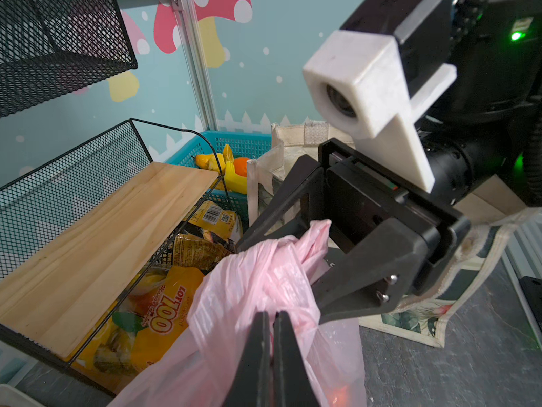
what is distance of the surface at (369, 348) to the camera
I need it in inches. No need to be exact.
roughly 14 inches
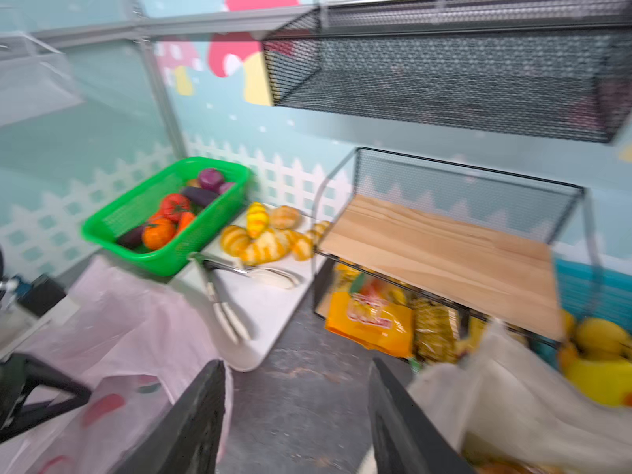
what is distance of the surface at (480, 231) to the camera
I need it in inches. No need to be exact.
roughly 17 inches
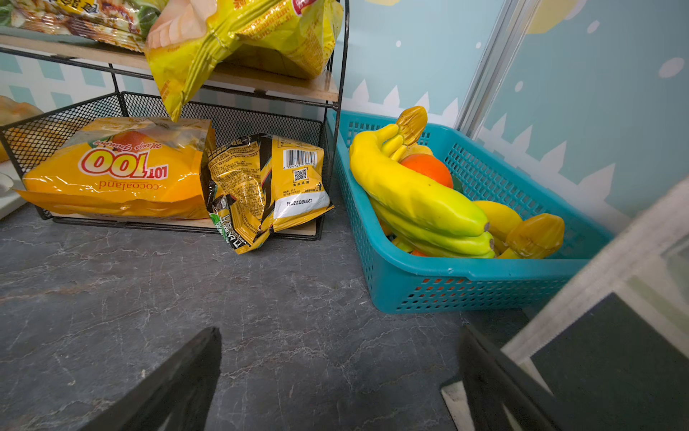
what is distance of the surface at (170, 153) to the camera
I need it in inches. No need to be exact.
roughly 10 inches
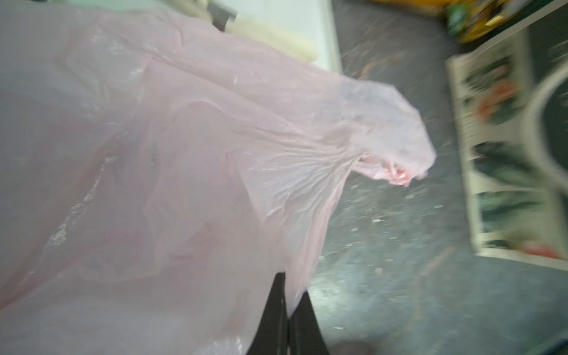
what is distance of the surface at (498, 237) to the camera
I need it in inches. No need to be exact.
roughly 11 inches
